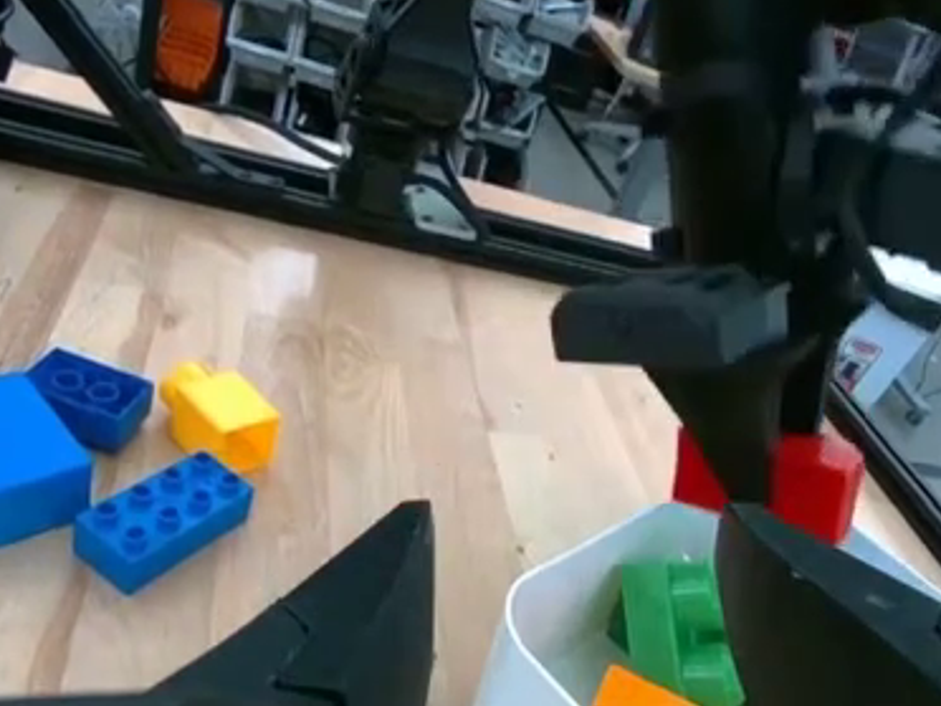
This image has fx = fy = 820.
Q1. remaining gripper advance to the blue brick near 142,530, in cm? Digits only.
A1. 18.0

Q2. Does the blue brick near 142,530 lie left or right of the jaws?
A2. left

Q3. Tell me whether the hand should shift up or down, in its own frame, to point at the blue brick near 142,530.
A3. down

